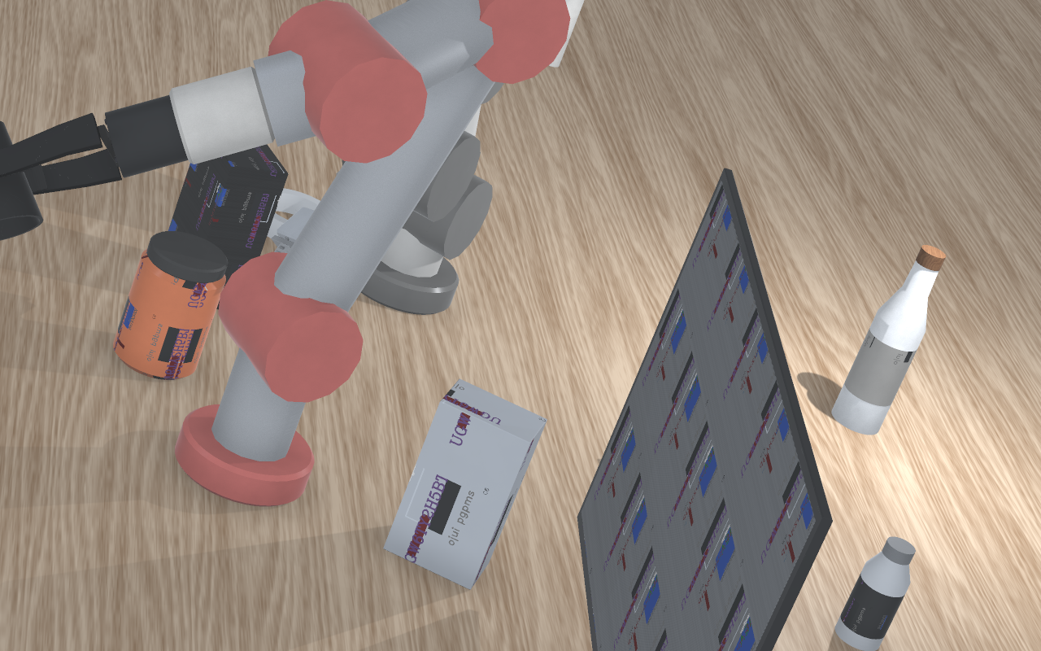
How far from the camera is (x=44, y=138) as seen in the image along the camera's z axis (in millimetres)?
2116

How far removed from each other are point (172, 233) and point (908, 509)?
894 millimetres

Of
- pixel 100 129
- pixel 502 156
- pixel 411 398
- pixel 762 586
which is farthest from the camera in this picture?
pixel 502 156

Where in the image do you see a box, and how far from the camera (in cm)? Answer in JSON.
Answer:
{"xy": [464, 483], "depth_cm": 239.5}

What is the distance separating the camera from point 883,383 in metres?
3.02

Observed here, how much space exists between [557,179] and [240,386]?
3.581ft

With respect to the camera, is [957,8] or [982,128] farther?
[957,8]

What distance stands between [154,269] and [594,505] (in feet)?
1.61

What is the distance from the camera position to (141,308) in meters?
2.55

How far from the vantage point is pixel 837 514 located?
284.0 cm

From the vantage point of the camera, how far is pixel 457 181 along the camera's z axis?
2.67 metres

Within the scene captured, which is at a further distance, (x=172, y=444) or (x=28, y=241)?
(x=28, y=241)

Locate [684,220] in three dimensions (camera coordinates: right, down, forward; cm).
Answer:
(21.6, -13.8, 345.6)

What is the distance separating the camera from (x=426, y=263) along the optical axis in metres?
2.91

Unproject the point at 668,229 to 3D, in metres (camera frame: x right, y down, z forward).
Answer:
(0.193, -0.126, 3.410)

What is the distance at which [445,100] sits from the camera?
231.4 centimetres

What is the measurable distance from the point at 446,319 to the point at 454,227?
11.9cm

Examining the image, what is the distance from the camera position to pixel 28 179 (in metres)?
2.21

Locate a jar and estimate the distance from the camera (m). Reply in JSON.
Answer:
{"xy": [171, 305], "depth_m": 2.535}
